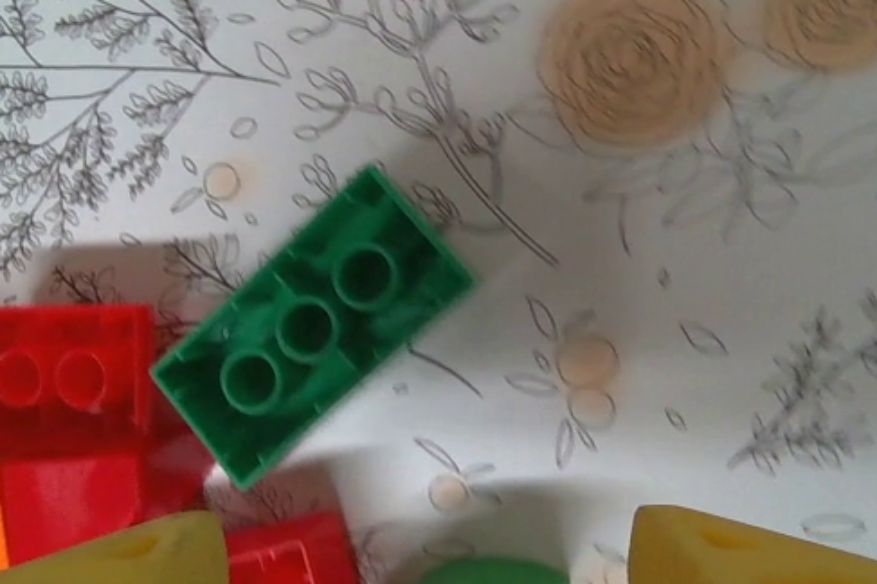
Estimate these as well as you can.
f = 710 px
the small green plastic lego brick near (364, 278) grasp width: 30mm
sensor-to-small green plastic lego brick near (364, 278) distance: 140mm
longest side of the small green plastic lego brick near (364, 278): 63mm
